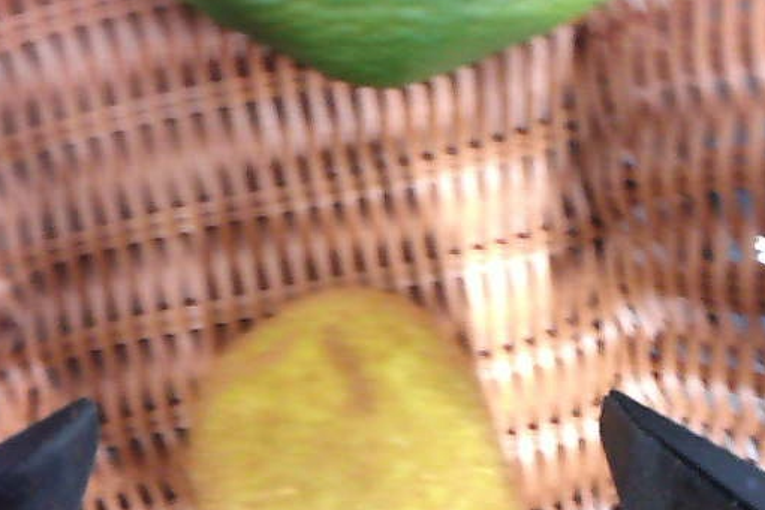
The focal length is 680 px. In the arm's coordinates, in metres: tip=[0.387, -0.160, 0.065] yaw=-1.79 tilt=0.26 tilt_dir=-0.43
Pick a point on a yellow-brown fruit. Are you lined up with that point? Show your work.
Yellow-brown fruit: pixel (357, 458)
Where the gripper would land: (358, 414)
Offset right in the picture ≈ -0.002 m
Offset up in the picture ≈ -0.001 m
Picture right, in the arm's axes = (cos(yaw), sin(yaw)) = (cos(-1.79), sin(-1.79)) = (-0.217, -0.976)
Picture up, in the arm's axes = (-sin(yaw), cos(yaw)) = (0.976, -0.217)
Move = offset right · picture right + offset up · picture up = -0.002 · (-0.217, -0.976) + (-0.001) · (0.976, -0.217) = (-0.001, 0.002) m
New position = tip + move = (0.387, -0.160) + (-0.001, 0.002) = (0.386, -0.158) m
Distance to move = √((-0.001)² + 0.002²) = 0.002 m
Lined up (within 0.02 m)? 0.002 < 0.02, so yes
